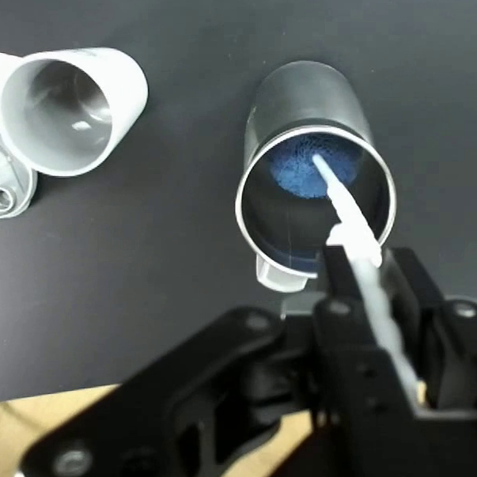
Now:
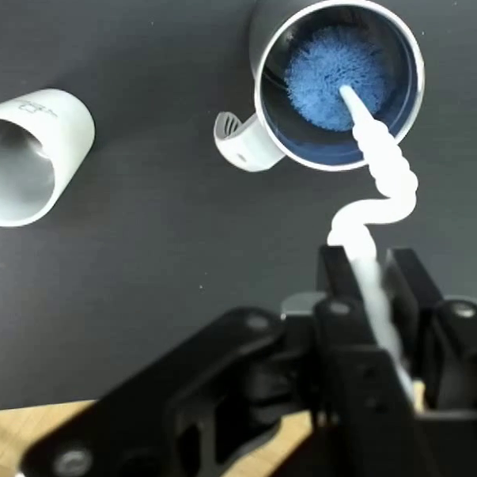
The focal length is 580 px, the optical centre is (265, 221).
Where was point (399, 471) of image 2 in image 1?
on the gripper
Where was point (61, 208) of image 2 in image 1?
[115, 174]
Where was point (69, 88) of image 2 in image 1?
[120, 46]
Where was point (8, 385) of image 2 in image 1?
[67, 366]
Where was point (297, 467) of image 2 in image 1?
on the gripper
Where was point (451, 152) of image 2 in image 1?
out of view
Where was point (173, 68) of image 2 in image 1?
[225, 17]
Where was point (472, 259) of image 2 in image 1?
out of view
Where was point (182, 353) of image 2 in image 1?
on the gripper
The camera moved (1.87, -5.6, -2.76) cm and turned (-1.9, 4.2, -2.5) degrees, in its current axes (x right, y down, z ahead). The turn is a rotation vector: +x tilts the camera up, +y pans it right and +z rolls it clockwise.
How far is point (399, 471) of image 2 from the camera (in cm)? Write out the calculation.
In image 1: it moves with the camera, so can't triangulate
Depth ≈ 7.3 cm
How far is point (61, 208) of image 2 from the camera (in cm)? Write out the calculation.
In image 1: (115, 174)
Lens distortion: small
Corrected for the turn = (115, 174) rotated by (1.9, -4.2, 2.5) degrees = (71, 146)
Disparity in y = 146 - 208 = -62 px
Pixels from centre = 146 - 221 = -75 px
Depth = (focal length × move down - pixels from centre × move ahead) / disparity = (580 × (-5.6) - (-75) × (-2.76)) / (-62) = (-3248 - 207) / (-62) = -3455 / (-62) = 55.7 cm
